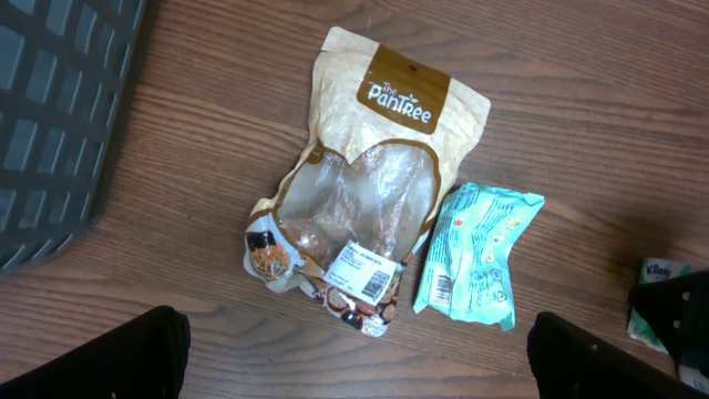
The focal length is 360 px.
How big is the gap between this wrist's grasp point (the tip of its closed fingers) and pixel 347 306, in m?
0.20

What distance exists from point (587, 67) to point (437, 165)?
7.16 inches

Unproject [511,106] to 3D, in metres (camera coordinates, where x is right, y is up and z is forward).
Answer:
(0.141, 0.085, 0.325)

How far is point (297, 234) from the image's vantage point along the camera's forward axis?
27.8cm

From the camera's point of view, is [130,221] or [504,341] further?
[504,341]

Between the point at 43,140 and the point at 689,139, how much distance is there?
0.51m

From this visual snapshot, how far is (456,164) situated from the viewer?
306 millimetres

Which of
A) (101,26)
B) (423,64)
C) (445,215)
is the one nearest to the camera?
(101,26)

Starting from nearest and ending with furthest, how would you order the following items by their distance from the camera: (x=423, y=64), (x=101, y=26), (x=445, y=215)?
(x=101, y=26) → (x=445, y=215) → (x=423, y=64)

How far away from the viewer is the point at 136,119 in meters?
0.30

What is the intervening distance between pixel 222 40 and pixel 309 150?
12.5 centimetres

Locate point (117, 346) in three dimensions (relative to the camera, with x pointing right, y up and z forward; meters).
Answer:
(-0.048, -0.029, 0.072)

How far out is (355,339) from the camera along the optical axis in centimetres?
31.0

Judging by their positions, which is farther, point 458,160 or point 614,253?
point 614,253

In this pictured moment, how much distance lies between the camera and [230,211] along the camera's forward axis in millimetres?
302

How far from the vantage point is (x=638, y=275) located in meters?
0.33

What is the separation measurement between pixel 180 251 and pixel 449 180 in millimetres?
233

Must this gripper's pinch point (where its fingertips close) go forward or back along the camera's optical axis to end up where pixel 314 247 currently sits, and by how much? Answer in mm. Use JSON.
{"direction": "forward", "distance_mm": 182}

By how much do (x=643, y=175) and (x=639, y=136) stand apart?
37 mm

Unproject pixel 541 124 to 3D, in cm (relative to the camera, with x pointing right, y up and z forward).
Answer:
(17.0, 6.9, 32.7)

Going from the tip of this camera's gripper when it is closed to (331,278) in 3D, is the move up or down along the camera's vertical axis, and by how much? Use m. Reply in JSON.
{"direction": "down", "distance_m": 0.027}

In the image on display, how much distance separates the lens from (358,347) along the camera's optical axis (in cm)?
31.0

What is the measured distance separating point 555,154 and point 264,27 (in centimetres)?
28.4

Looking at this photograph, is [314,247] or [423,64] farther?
[423,64]

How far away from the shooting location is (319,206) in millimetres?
277

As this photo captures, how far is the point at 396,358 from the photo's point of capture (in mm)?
312

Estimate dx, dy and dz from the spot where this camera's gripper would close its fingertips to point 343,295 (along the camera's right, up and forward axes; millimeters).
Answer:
(-8, -41, 187)
